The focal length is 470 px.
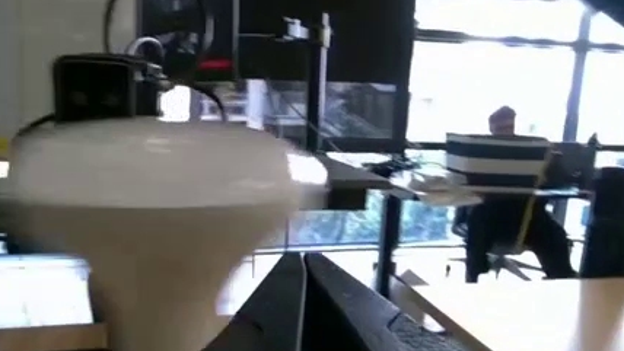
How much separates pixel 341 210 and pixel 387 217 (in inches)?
60.68

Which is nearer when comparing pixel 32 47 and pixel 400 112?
pixel 32 47

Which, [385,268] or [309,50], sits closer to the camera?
[309,50]

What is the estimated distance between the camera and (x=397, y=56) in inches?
135.07

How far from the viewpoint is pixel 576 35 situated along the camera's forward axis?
3.739m

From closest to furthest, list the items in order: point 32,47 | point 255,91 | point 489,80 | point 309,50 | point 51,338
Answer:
point 51,338 → point 309,50 → point 32,47 → point 255,91 → point 489,80

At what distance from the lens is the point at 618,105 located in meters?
3.845

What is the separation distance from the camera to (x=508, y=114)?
10.376ft

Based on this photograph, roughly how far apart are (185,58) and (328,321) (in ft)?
3.326

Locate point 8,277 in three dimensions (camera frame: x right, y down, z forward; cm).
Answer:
(-185.4, 62.1, 266.2)

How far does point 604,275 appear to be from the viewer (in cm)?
114.7

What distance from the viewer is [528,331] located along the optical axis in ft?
2.574

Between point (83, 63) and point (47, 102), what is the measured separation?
2.501m

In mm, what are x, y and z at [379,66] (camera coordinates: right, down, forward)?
(463, -767, 3416)

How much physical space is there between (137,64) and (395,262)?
2.406 metres

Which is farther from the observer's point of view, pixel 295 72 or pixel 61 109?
pixel 295 72

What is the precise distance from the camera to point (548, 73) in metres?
3.737

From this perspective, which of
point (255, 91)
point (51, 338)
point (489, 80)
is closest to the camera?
point (51, 338)

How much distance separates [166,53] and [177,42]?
63mm

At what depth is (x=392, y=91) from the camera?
347.7 centimetres

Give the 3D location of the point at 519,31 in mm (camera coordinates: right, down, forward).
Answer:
(1503, -1054, 3661)

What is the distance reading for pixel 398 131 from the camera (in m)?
3.525

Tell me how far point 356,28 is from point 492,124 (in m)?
1.101
